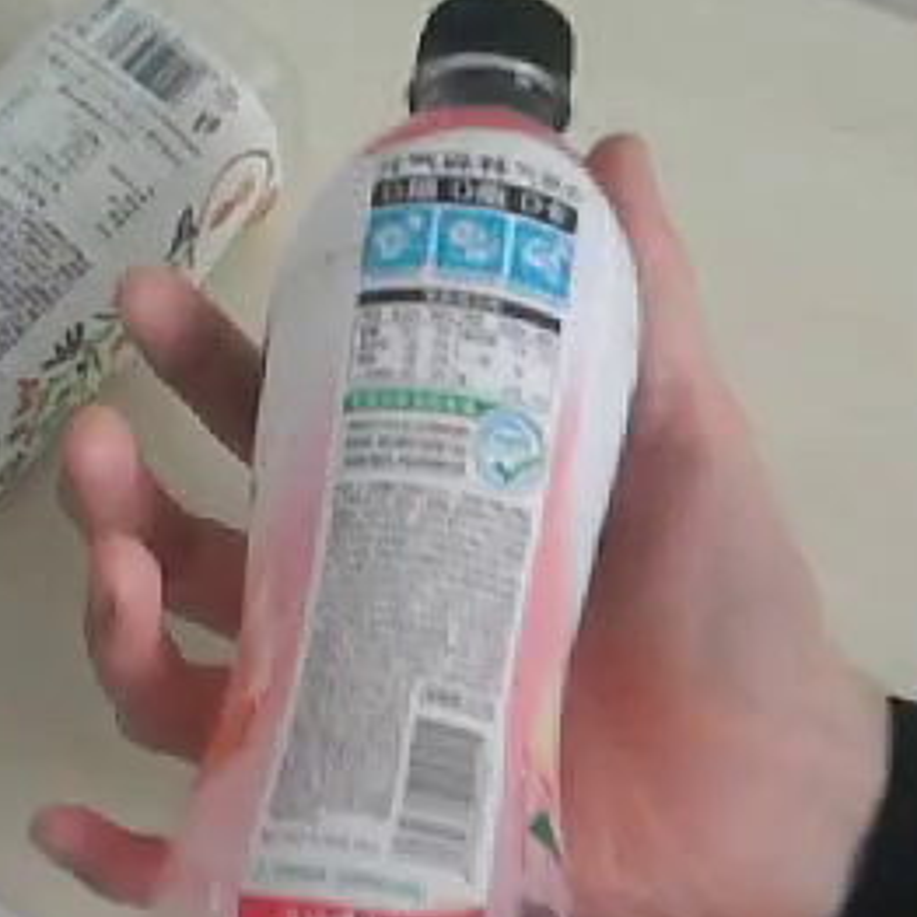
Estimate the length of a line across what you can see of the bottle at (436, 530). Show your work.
Physical size ≈ 5.2 cm
Edges: (255, 510), (592, 549)
Size in the image = √((592 - 255)² + (549 - 510)²) = 339 px
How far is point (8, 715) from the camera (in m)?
0.426
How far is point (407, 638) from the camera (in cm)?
24.8
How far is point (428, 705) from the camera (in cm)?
24.5
